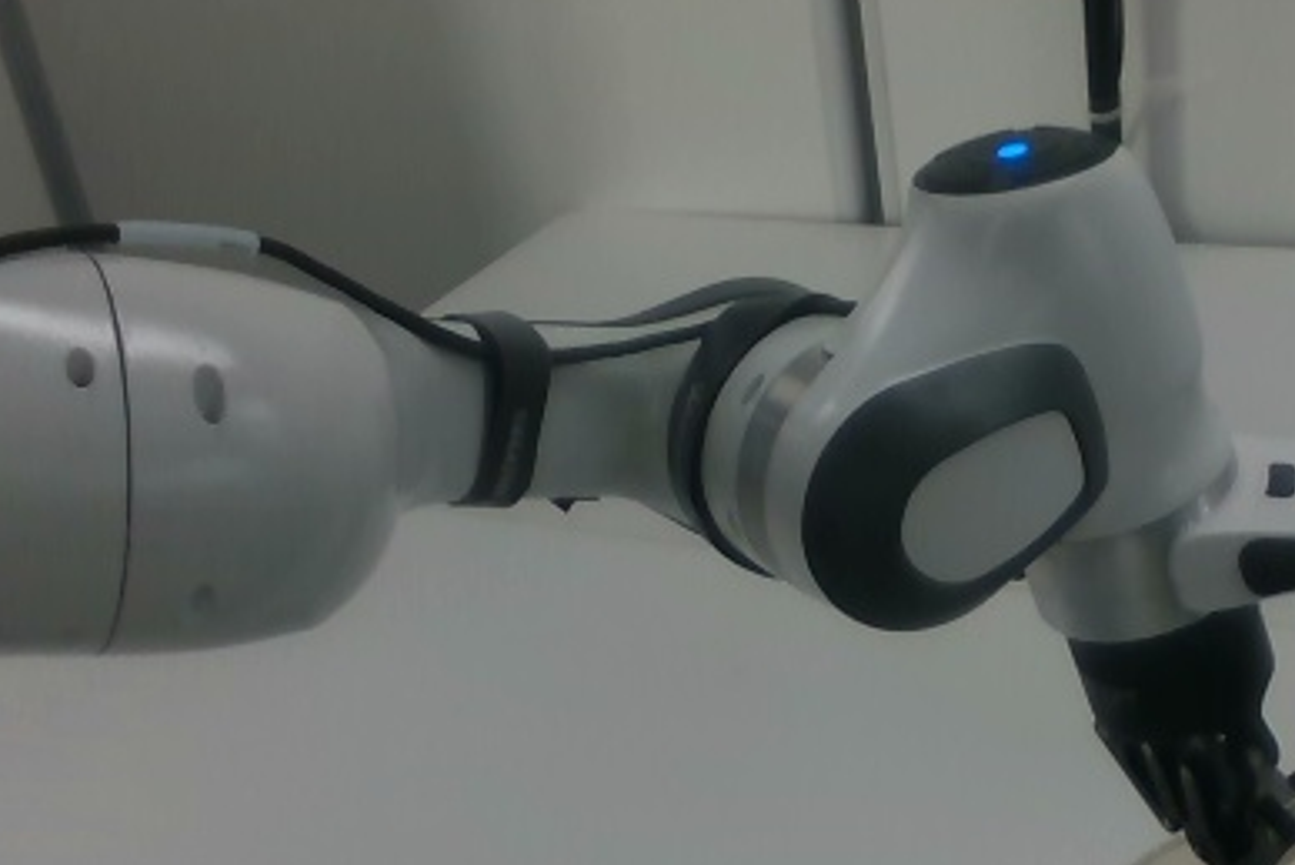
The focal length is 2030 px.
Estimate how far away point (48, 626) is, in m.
0.533
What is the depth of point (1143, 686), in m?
0.759
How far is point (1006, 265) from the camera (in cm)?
65.3
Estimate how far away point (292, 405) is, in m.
0.534
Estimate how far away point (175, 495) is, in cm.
51.7
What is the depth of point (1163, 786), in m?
0.828
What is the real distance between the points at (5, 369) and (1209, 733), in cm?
45.0
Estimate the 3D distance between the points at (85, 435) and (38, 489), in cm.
1.8
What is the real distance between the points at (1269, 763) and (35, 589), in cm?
46.0
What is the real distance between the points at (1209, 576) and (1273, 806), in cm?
11.1
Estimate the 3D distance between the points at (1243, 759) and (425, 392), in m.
0.337
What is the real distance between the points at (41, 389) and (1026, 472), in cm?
30.1
